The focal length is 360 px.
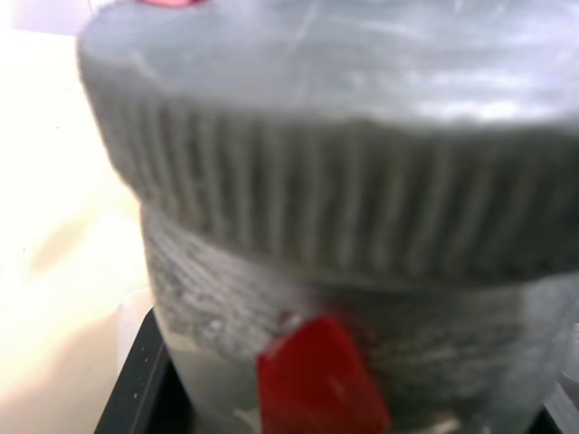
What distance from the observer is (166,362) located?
0.227 feet

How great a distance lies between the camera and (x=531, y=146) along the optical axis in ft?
0.341

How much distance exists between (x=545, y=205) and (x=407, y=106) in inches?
2.08

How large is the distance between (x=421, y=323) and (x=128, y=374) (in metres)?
0.062

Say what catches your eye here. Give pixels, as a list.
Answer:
- lid (344, 172)

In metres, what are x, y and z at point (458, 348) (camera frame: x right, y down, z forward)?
(0.038, 0.029, 0.079)

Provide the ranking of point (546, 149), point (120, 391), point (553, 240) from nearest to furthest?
point (120, 391)
point (546, 149)
point (553, 240)

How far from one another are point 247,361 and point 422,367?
38 millimetres

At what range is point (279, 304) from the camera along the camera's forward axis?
8.9 cm

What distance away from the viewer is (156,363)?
68mm

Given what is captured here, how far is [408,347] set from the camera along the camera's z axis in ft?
0.245

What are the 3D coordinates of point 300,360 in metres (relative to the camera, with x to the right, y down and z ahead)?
(0.002, 0.028, 0.070)

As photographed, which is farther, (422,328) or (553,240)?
(553,240)

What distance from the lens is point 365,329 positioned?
7.5cm

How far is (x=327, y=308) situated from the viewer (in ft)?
0.283

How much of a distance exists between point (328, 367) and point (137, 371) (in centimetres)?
3.6

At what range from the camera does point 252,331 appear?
82 millimetres

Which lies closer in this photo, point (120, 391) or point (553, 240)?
point (120, 391)
